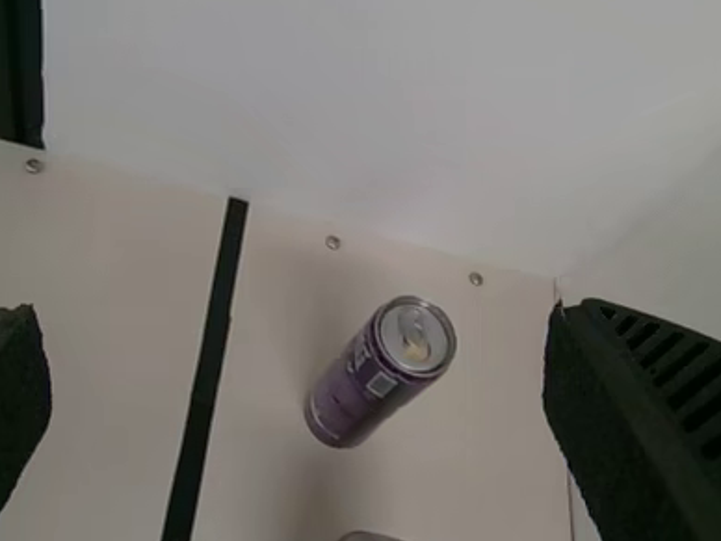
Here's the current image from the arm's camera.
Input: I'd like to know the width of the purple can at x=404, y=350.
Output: Something like 0.053 m.
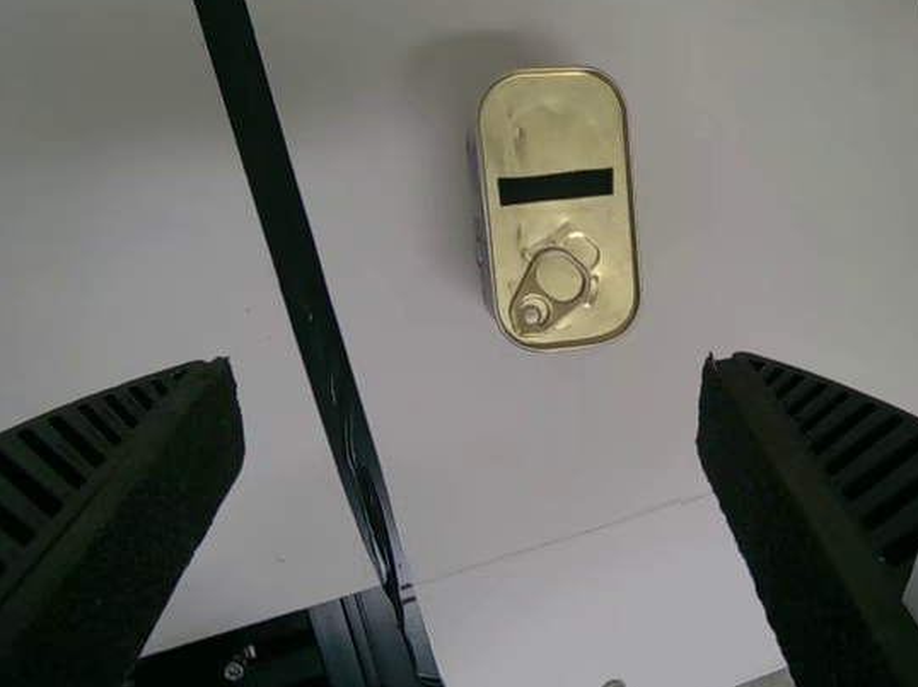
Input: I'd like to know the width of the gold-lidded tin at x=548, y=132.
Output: Something like 0.058 m.
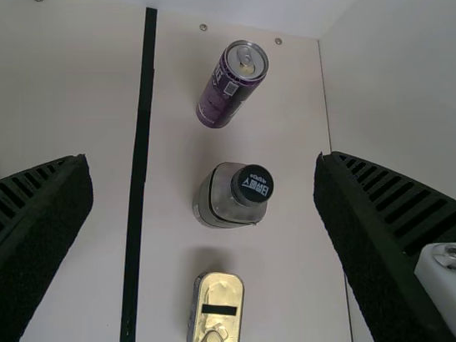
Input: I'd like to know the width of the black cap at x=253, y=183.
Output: Something like 0.041 m.
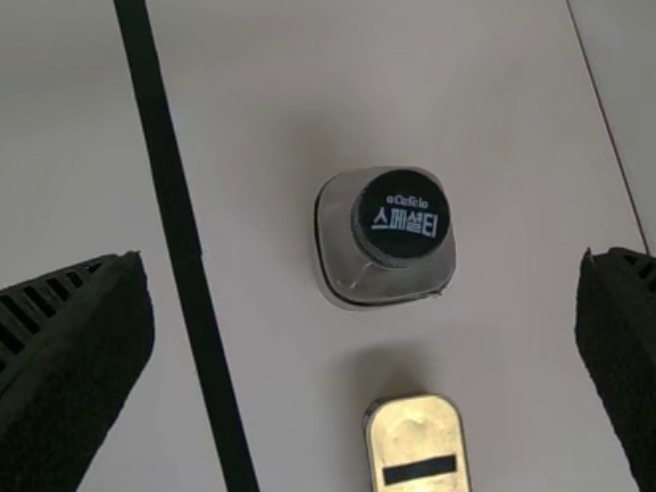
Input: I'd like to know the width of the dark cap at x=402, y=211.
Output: Something like 0.041 m.
